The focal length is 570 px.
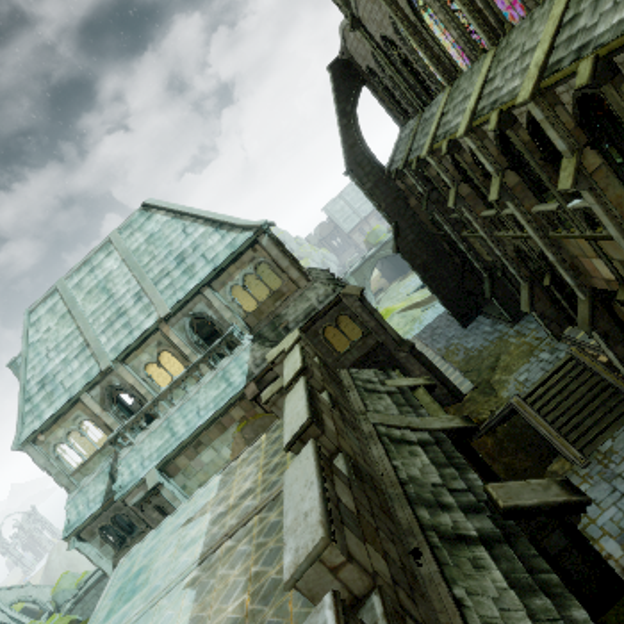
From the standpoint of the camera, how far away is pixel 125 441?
3344 centimetres

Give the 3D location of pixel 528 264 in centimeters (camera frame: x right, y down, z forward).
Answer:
(1108, -238, 2849)

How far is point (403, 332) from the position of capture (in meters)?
51.8

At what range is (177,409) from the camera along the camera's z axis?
30.9 meters

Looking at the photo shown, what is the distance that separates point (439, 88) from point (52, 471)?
30380mm

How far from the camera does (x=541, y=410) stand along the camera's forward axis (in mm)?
27011

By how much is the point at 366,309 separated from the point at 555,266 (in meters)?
10.2

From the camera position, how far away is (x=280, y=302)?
32.9 m

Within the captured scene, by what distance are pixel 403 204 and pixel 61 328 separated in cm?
2356

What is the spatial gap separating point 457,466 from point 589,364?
1873 centimetres

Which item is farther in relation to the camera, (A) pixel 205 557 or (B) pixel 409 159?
(B) pixel 409 159

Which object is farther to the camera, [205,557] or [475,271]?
[475,271]

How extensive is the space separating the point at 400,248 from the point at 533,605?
34.7 metres

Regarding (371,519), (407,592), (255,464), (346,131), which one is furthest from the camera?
(346,131)

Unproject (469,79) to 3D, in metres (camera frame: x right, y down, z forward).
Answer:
(6.83, -9.97, 24.39)

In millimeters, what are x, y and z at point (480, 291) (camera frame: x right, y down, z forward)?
(12329, -1455, 40870)

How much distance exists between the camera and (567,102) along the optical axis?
52.3ft

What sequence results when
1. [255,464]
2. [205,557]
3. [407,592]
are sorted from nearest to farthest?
1. [407,592]
2. [205,557]
3. [255,464]

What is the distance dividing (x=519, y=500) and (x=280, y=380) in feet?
32.0

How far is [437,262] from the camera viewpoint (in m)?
40.6

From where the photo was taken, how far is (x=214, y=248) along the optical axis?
1294 inches

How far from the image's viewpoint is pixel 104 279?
35.0 meters

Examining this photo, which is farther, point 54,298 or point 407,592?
point 54,298
